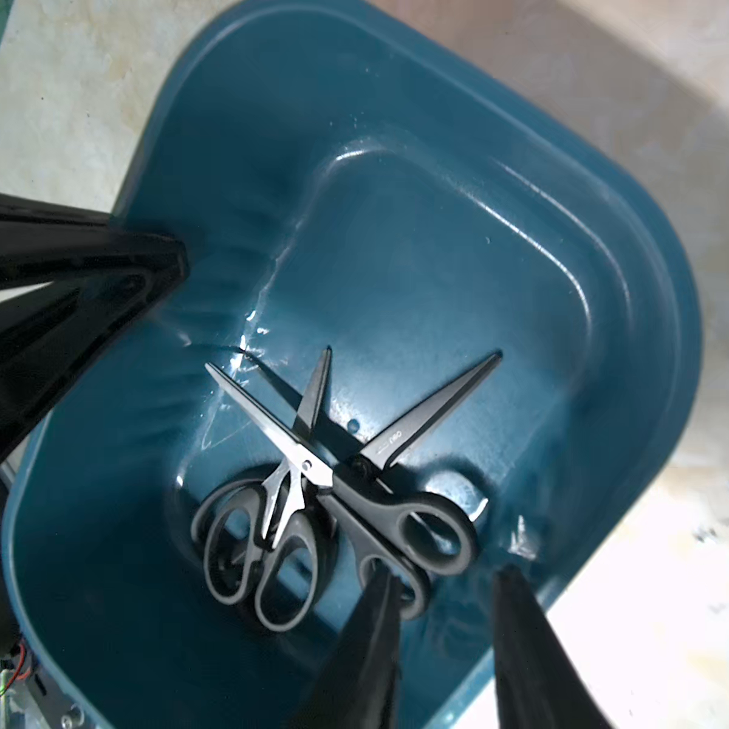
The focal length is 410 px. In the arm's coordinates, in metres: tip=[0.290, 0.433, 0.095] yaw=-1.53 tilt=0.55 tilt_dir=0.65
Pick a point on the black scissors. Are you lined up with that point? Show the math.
Black scissors: at (384, 522)
Going straight down, the gripper lands at: (482, 495)
Error right in the picture ≈ -0.033 m
Error up in the picture ≈ -0.008 m
Picture right, in the arm's axes = (cos(yaw), sin(yaw)) = (cos(-1.53), sin(-1.53)) = (0.041, -0.999)
Picture up, in the arm's axes = (-sin(yaw), cos(yaw)) = (0.999, 0.041)
Move = error right × picture right + error up × picture up = -0.033 × (0.041, -0.999) + (-0.008) × (0.999, 0.041) = (-0.009, 0.033) m
New position = tip + move = (0.290, 0.433) + (-0.009, 0.033) = (0.281, 0.466) m
Distance to move = √((-0.009)² + 0.033²) = 0.034 m
Lined up (within 0.02 m)? 0.034 ≥ 0.02, so no
